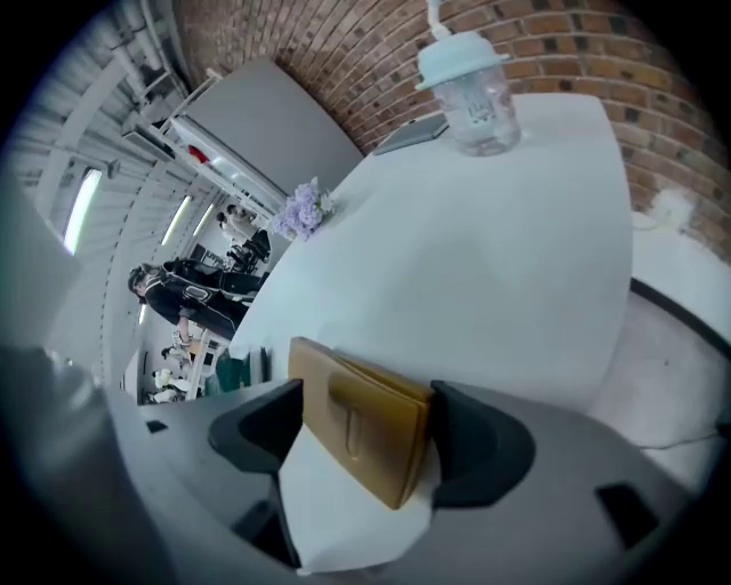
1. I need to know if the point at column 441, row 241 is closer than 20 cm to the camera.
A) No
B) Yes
B)
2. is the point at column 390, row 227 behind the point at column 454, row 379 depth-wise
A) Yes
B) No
A)
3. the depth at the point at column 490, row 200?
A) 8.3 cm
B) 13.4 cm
B)
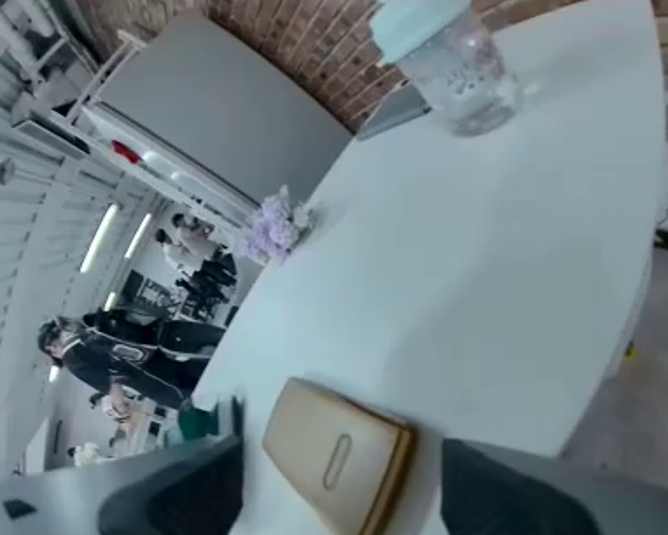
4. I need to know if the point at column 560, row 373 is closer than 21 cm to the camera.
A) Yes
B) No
A)
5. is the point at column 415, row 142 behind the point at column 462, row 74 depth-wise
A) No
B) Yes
B)
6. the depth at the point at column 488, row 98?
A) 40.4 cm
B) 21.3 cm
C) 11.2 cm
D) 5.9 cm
B)
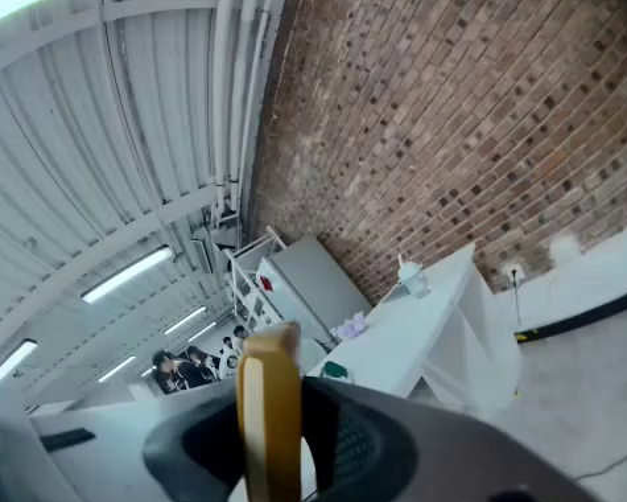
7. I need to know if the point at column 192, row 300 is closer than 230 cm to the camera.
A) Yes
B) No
B)
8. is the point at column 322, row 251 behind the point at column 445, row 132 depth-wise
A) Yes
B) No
A)
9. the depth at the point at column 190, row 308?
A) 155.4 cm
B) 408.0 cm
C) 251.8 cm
B)
